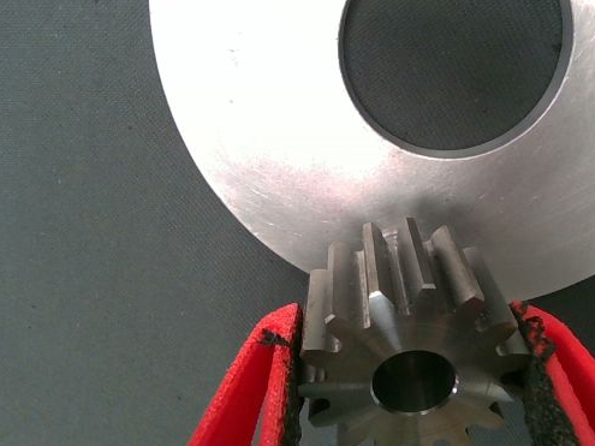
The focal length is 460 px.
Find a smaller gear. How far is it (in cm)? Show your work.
Pixel: (410, 363)
Endpoints: (305, 334), (524, 345)
Size in the image = √((524 − 305)² + (345 − 334)²) = 219 px
Real size ≈ 3.9 cm
Depth = focal length × real size ÷ size in the image = 460 × 3.9 ÷ 219 = 8.2 cm
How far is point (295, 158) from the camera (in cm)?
11.7
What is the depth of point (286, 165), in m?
0.118
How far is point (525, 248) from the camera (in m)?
0.123
